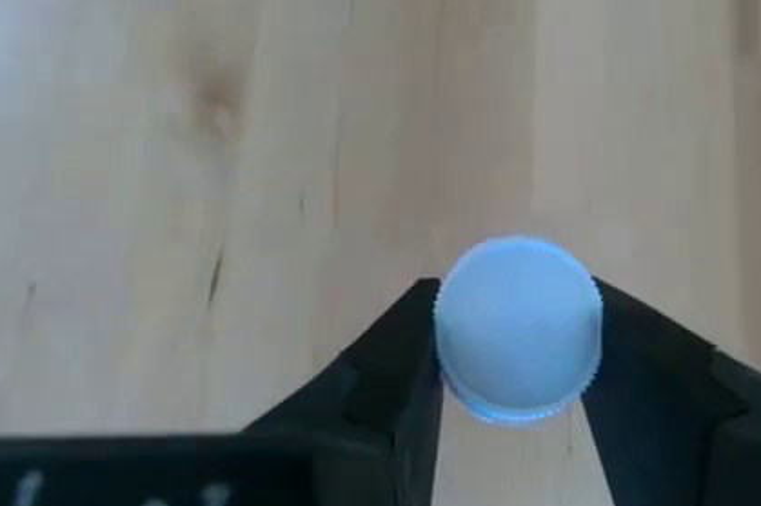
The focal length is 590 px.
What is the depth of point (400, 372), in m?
0.07
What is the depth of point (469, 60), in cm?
29.2
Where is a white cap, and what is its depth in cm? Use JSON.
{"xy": [520, 303], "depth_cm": 9.1}
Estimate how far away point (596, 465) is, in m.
0.25
